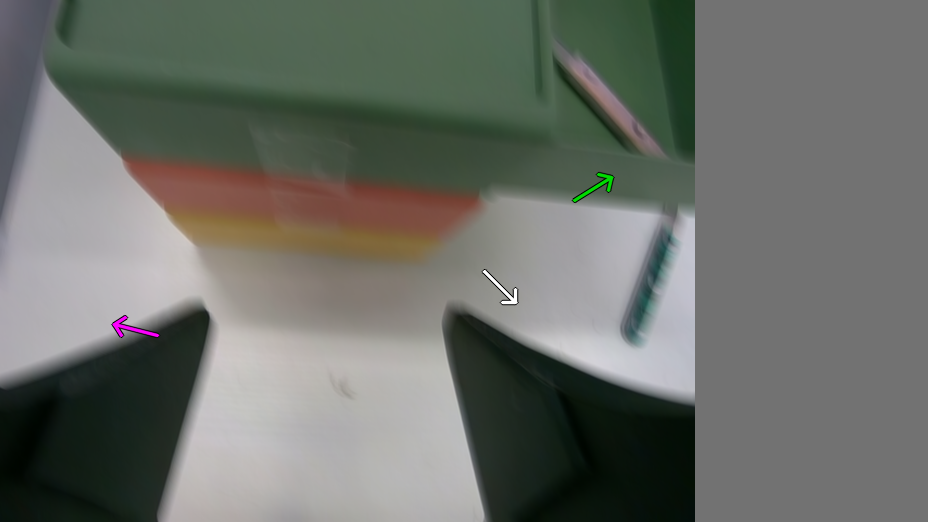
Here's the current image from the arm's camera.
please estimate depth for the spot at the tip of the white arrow roughly 37.3 cm
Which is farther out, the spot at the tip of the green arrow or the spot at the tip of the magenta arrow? the spot at the tip of the magenta arrow
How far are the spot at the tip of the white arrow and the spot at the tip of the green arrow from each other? roughly 18.1 cm
